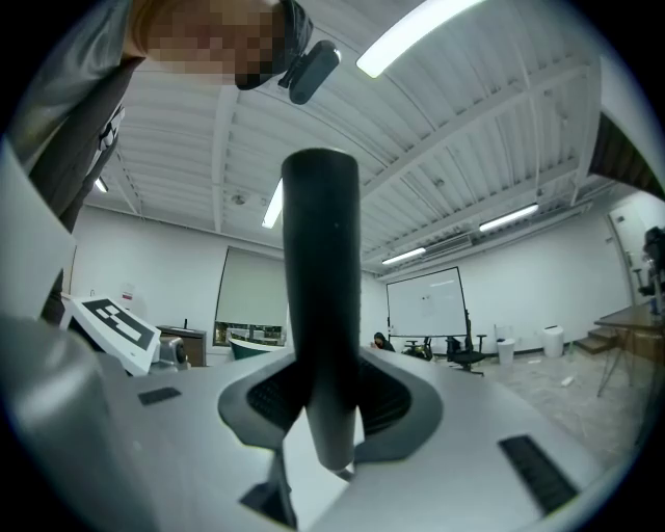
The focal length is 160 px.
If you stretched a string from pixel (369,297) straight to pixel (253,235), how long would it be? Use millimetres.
3617
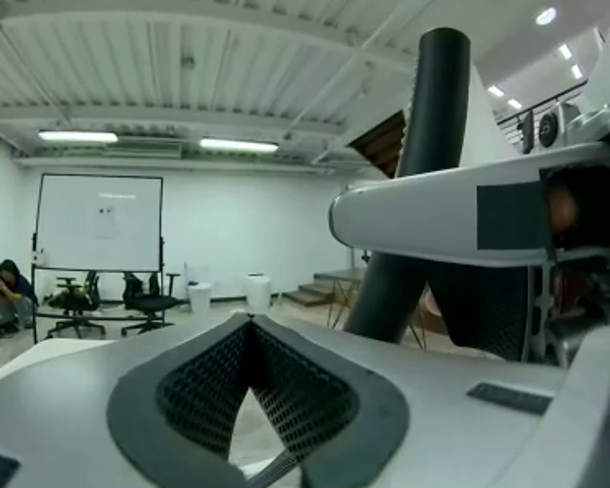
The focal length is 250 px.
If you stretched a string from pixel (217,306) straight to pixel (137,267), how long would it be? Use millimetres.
2171
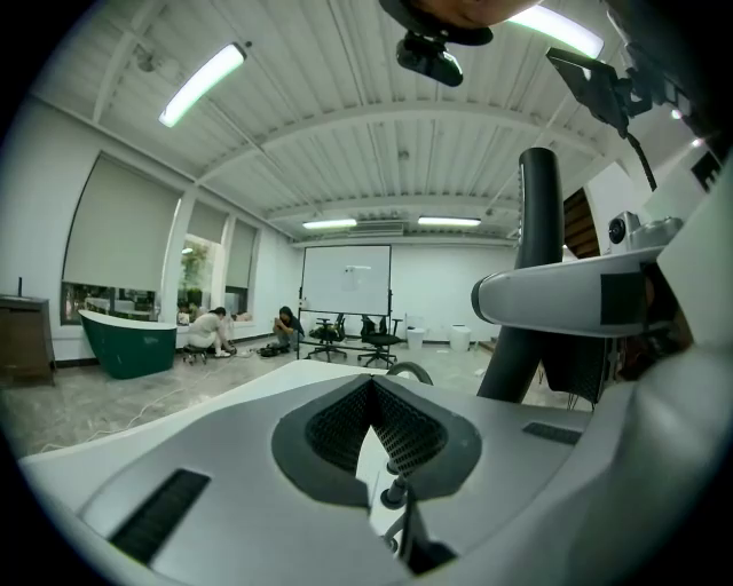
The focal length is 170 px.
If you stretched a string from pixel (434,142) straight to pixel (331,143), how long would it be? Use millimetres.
1222
